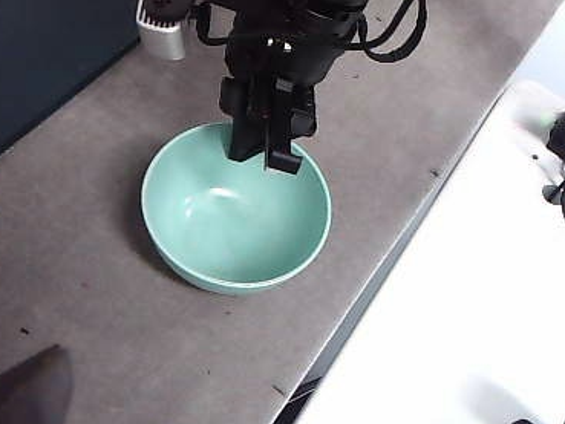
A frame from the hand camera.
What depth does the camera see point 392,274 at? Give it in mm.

~506 mm

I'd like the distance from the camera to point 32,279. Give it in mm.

~449 mm

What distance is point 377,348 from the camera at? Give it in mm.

~477 mm

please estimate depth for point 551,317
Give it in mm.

~515 mm

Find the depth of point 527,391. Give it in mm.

~484 mm

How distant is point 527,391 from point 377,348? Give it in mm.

~112 mm

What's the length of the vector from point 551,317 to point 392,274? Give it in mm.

~127 mm

